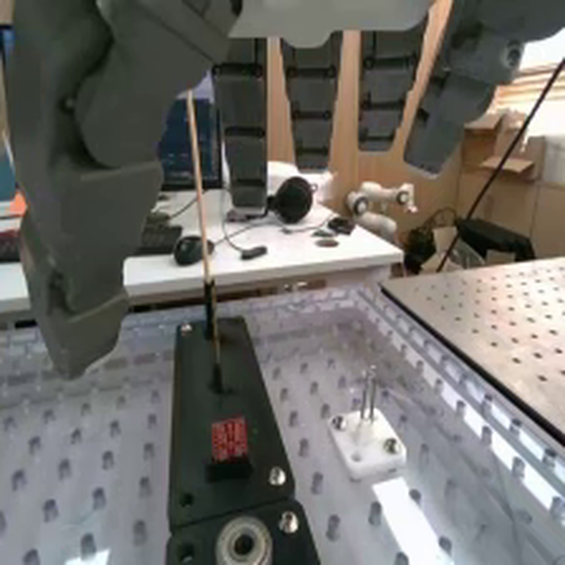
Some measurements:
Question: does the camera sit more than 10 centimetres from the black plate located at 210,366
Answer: Yes

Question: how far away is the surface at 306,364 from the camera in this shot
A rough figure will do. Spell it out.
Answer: Thirty centimetres

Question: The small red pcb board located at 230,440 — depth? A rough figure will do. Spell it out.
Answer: Nineteen centimetres

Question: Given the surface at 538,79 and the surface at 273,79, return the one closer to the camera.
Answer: The surface at 273,79

